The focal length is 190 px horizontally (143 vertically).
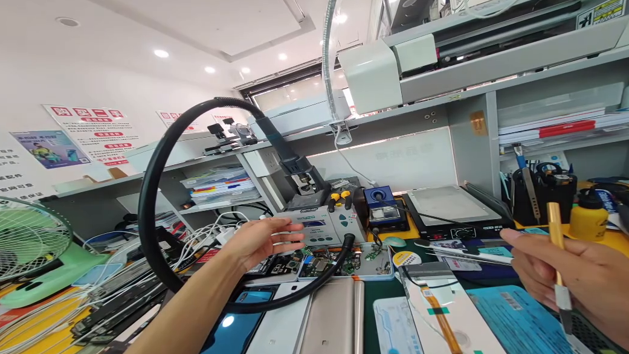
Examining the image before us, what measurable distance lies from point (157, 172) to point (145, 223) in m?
0.091

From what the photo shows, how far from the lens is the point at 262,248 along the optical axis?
1.073 ft

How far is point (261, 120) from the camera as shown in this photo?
14.96 inches

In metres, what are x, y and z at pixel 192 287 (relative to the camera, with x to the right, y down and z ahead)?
(-0.135, 0.165, 0.233)

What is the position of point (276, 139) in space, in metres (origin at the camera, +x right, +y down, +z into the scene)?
(-0.076, -0.102, 0.407)

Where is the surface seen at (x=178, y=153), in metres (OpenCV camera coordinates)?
(-0.343, -0.080, 0.529)

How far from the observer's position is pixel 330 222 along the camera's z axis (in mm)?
412

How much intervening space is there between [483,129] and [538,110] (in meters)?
0.085

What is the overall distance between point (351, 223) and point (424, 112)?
42.6 cm

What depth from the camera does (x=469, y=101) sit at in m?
0.361

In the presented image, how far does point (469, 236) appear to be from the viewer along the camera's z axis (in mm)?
333

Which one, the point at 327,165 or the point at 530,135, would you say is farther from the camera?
the point at 327,165

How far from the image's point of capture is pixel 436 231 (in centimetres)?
35.4

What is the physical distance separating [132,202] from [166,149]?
965 mm

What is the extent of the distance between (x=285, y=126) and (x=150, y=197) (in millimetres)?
291

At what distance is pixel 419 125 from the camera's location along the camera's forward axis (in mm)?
516

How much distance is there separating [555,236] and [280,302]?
383mm

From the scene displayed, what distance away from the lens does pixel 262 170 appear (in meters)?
0.494

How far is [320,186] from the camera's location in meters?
0.474
